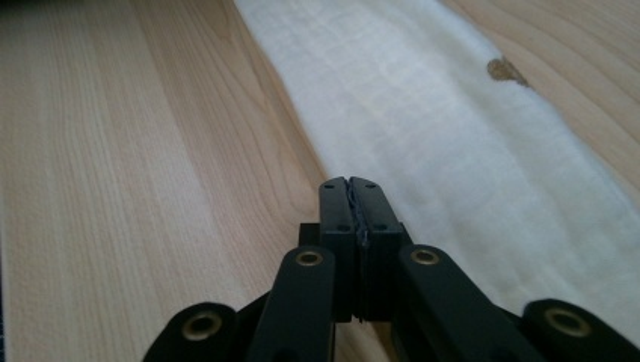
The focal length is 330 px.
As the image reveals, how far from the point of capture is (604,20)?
146 mm

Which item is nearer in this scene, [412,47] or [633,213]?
[633,213]

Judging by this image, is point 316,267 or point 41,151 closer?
point 316,267

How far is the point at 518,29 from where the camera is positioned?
0.489 feet

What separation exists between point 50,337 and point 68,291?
15 mm

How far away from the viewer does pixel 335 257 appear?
0.248 feet

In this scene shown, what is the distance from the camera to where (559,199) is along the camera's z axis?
93 mm

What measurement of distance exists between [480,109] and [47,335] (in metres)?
0.17

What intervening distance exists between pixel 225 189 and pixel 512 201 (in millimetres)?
99

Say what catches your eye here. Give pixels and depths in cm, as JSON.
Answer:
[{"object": "cloth", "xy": [438, 113], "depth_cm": 11.8}]

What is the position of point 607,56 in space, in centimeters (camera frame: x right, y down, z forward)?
(12.1, -5.2, 13.7)

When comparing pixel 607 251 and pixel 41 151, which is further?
pixel 41 151

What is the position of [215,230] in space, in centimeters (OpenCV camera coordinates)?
(-3.9, 1.8, 12.3)

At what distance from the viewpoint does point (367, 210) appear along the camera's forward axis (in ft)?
0.27

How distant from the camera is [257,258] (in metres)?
0.12

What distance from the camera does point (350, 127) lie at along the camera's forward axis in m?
0.14

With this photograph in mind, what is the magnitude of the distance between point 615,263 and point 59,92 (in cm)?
23.1

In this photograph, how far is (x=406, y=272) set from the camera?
6.5cm
